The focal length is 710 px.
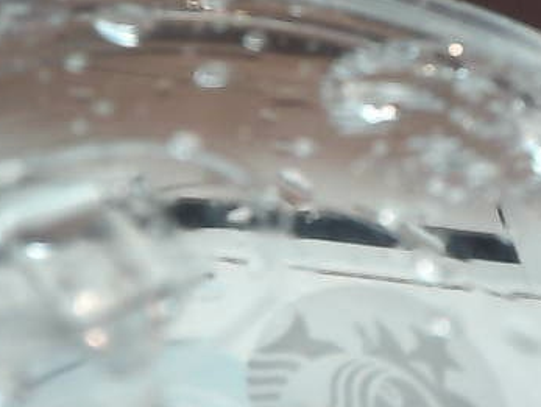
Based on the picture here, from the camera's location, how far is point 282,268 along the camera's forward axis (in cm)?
22.5

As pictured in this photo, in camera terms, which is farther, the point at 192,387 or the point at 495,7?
the point at 495,7

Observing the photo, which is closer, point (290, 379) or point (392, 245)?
point (290, 379)

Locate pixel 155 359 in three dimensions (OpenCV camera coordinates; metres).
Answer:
(-0.031, 0.042, 0.193)

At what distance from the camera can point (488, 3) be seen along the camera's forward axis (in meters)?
0.332

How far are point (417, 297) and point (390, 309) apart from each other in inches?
0.45

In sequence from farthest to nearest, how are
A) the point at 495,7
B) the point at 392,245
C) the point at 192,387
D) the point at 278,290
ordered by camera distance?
the point at 495,7, the point at 392,245, the point at 278,290, the point at 192,387

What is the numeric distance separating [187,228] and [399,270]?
71mm

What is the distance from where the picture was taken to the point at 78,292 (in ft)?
0.678

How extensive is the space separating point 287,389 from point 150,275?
0.055 metres

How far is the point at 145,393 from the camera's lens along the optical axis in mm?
185

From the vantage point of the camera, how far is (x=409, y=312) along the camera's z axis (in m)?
0.218

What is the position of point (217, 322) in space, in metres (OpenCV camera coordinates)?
(-0.015, 0.034, 0.206)

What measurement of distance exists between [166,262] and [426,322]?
0.268 feet

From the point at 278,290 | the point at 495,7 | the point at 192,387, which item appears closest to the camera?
the point at 192,387

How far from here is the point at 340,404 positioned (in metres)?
0.189

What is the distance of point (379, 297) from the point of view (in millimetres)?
222

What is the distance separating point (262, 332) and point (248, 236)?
41 mm

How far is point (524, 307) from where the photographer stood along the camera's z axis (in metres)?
0.227

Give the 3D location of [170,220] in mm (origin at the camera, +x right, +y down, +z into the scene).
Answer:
(-33, 6, 236)

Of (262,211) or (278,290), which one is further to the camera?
(262,211)

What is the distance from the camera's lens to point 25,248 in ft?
0.709
